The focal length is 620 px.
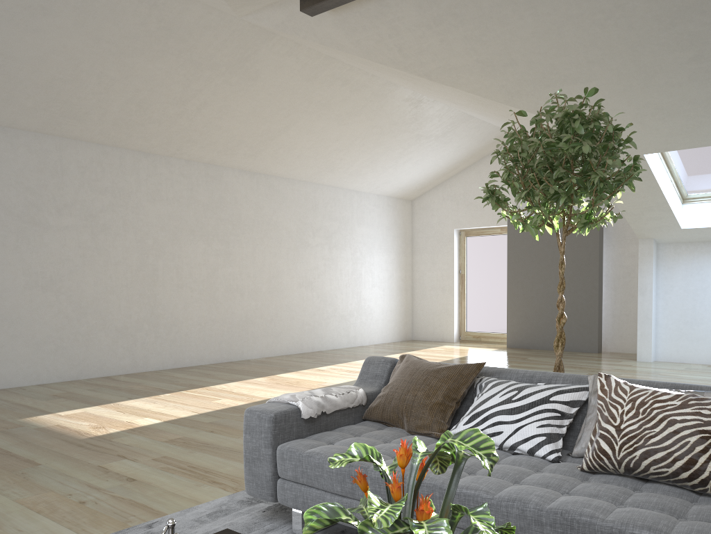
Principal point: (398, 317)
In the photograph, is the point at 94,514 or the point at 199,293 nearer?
the point at 94,514

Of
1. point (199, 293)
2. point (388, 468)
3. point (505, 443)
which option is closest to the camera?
point (388, 468)

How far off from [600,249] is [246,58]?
6006 mm

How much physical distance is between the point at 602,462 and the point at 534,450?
298 millimetres

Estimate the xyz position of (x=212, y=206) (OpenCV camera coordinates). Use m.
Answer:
(-2.58, -1.55, 8.56)

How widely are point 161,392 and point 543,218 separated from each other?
4699 mm

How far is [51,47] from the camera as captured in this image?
223 inches

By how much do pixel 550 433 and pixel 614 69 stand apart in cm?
436

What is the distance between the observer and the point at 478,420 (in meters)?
2.55

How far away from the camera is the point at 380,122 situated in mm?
8830

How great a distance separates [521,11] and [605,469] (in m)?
4.30

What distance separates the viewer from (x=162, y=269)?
7999 mm

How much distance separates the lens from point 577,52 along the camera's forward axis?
5.44m

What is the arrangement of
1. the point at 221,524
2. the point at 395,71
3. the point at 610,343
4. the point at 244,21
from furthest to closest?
the point at 610,343 > the point at 395,71 > the point at 244,21 > the point at 221,524

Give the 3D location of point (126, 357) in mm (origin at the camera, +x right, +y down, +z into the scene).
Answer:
(-3367, 481, 7644)

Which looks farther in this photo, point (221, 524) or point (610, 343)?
point (610, 343)

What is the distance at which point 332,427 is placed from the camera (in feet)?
9.50

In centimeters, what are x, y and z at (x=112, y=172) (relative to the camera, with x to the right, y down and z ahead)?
(-345, -176, 744)

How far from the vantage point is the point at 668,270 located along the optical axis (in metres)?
8.57

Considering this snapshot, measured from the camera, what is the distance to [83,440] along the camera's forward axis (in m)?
4.33

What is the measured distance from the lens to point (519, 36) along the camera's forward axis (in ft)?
17.7

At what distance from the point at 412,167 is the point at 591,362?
4570 mm
